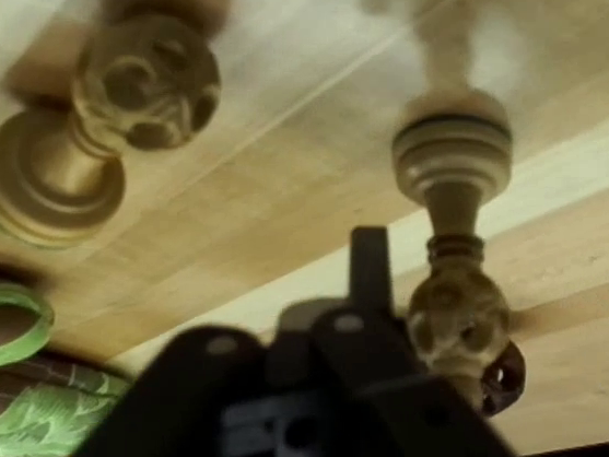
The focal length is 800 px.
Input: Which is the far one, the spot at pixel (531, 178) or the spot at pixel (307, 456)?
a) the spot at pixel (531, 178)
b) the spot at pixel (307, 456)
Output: a) the spot at pixel (531, 178)
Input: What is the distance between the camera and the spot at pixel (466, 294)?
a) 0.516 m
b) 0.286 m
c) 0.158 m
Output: c) 0.158 m
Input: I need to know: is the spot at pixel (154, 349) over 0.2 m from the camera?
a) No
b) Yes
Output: b) Yes
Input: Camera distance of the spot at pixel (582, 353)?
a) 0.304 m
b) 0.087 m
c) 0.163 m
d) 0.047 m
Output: a) 0.304 m
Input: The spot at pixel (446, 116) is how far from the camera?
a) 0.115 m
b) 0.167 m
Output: b) 0.167 m
